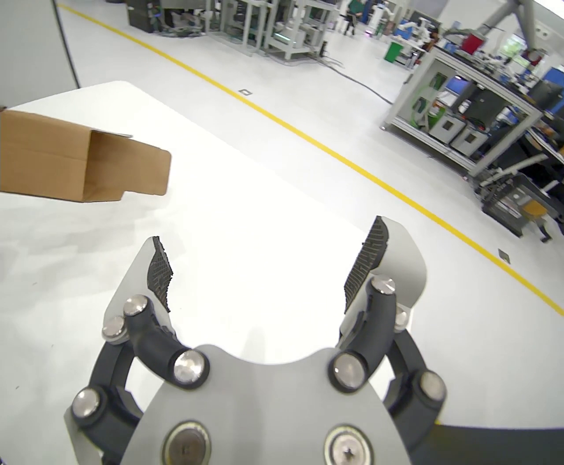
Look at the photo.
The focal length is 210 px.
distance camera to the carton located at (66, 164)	0.219 m
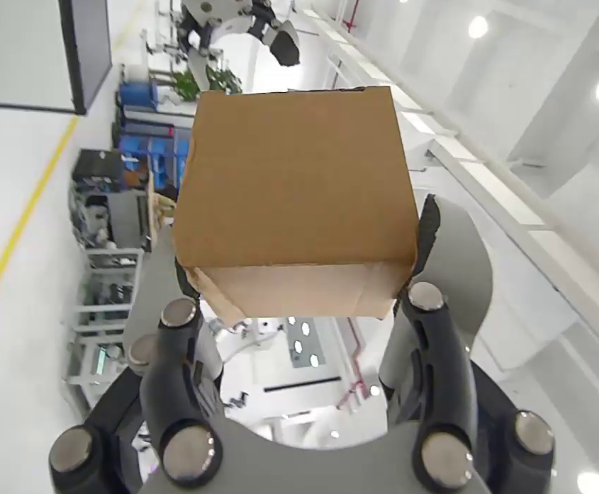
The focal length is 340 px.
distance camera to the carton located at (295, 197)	0.108 m
